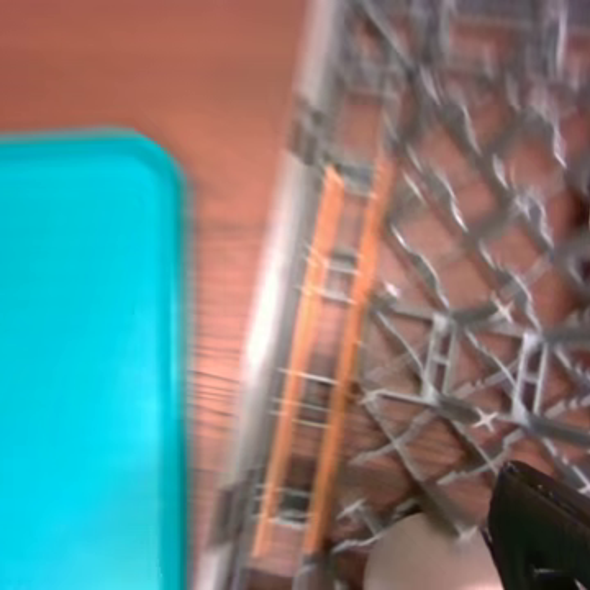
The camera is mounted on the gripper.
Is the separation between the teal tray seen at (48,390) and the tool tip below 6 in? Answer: Nope
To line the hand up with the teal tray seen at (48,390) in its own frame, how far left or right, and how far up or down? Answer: 5.1 in left / 5.6 in down
